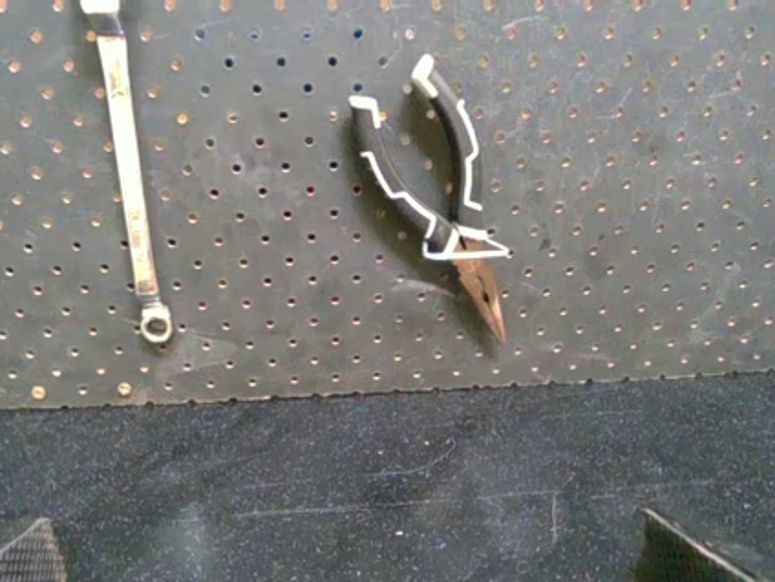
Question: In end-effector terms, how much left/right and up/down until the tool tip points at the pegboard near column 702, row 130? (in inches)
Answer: 7.4 inches to the right and 1.1 inches up

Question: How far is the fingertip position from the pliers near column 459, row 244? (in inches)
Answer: 10.3 inches

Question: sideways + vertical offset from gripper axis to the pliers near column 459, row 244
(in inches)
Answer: 2.2 inches to the right and 1.2 inches down

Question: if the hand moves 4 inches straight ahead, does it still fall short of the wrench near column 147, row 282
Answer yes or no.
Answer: Yes

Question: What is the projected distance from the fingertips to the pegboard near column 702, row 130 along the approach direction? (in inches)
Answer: 11.2 inches

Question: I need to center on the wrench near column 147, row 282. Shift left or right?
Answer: Left

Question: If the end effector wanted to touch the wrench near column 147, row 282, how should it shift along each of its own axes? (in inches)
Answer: 4.7 inches to the left, 2.0 inches down and 9.3 inches forward

